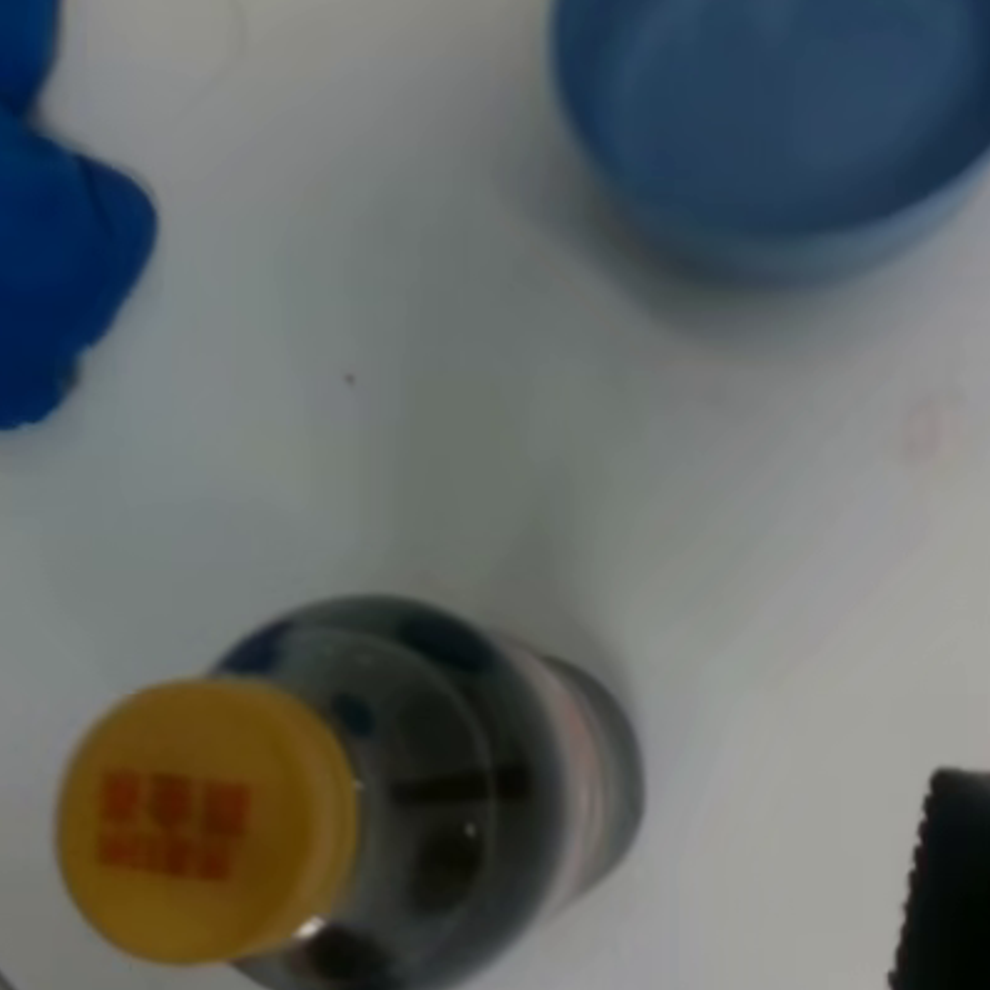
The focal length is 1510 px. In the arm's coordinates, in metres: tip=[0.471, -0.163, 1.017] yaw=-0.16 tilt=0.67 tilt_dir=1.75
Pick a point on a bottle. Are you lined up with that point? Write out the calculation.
Bottle: at (356, 832)
Going straight down, the gripper lands at: (502, 862)
Gap right in the picture ≈ -0.012 m
Gap up in the picture ≈ 0.004 m
Picture right, in the arm's axes = (cos(yaw), sin(yaw)) = (cos(-0.16), sin(-0.16)) = (0.987, -0.159)
Picture up, in the arm's axes = (-sin(yaw), cos(yaw)) = (0.159, 0.987)
Move = gap right × picture right + gap up × picture up = -0.012 × (0.987, -0.159) + 0.004 × (0.159, 0.987) = (-0.011, 0.006) m
New position = tip + move = (0.471, -0.163) + (-0.011, 0.006) = (0.460, -0.157) m
Length of the move = √((-0.011)² + 0.006²) = 0.013 m
Lined up (within 0.02 m)? 0.013 < 0.02, so yes
